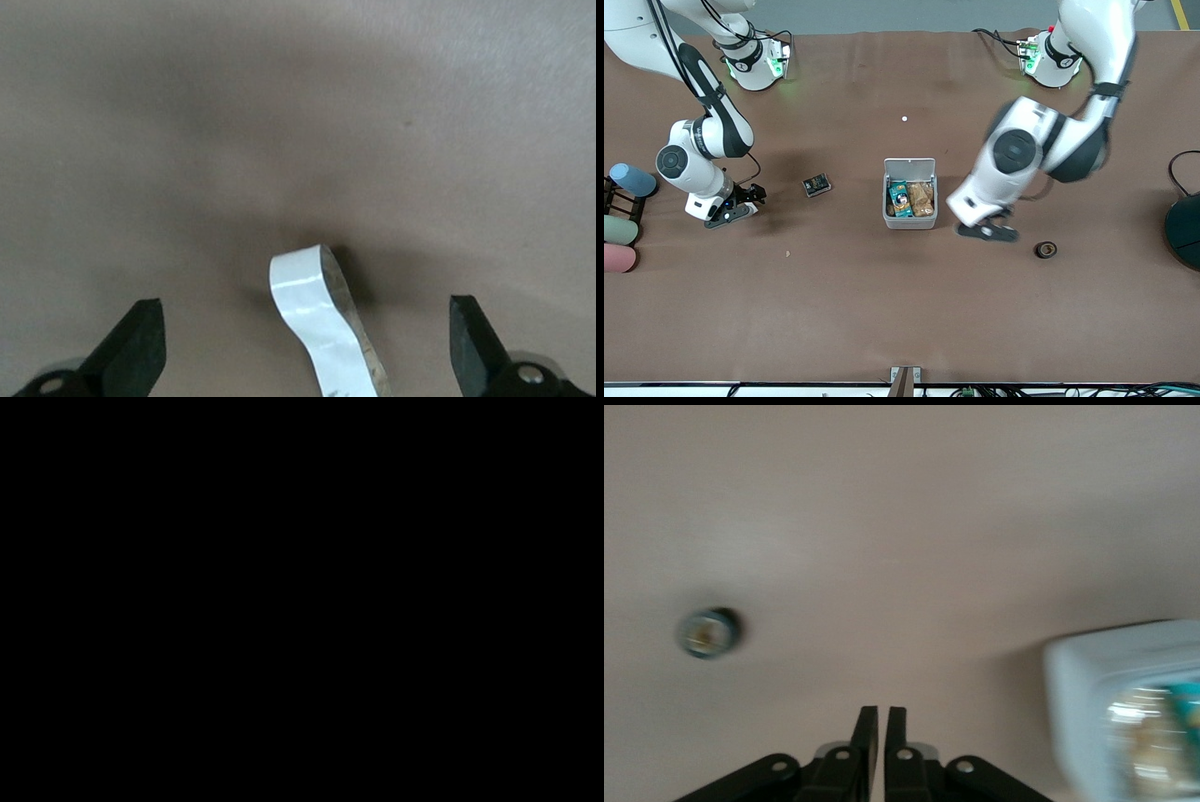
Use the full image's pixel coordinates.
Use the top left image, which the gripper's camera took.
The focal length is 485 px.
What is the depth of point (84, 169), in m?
0.168
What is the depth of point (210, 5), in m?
0.157
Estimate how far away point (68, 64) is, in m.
0.163
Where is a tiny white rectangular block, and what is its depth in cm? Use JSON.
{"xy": [328, 333], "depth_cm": 15.4}
